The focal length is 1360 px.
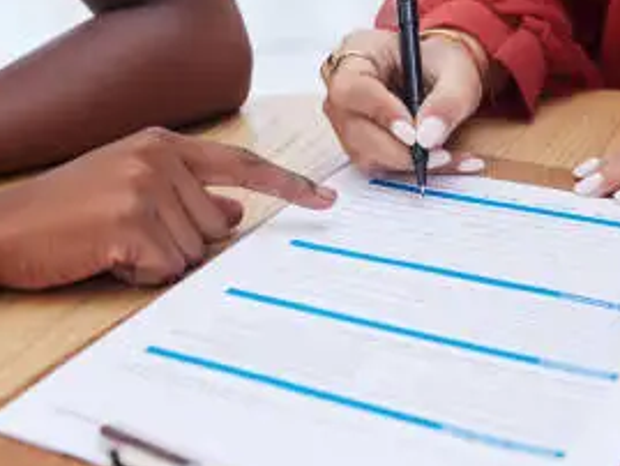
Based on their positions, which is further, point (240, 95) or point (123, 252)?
point (240, 95)

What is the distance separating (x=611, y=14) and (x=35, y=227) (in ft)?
1.89

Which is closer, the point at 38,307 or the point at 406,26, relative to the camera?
the point at 38,307

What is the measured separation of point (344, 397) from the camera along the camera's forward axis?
64 cm

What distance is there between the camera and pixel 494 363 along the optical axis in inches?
26.1

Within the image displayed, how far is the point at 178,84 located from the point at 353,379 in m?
0.46

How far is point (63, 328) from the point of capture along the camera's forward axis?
75 centimetres

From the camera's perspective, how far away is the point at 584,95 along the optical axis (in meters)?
1.06

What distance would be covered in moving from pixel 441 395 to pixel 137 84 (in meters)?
0.48

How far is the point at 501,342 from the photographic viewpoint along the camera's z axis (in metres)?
0.68

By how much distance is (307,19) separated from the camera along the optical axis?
260 centimetres

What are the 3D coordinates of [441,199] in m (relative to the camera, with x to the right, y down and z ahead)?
(0.08, -0.02, 0.87)

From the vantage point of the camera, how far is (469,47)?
1018 mm

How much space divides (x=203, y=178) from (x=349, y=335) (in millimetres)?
200

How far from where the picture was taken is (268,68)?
7.98 feet

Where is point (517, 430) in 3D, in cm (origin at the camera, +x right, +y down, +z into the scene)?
(9, 9, 61)

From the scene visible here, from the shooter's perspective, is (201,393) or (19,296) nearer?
(201,393)

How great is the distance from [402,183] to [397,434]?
1.02 ft

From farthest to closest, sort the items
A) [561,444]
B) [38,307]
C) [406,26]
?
1. [406,26]
2. [38,307]
3. [561,444]

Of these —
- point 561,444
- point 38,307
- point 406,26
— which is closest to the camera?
point 561,444

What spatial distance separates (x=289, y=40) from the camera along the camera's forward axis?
2.55m

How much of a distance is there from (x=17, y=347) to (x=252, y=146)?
1.02ft

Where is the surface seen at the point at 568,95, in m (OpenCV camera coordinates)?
(0.20, -0.11, 1.06)
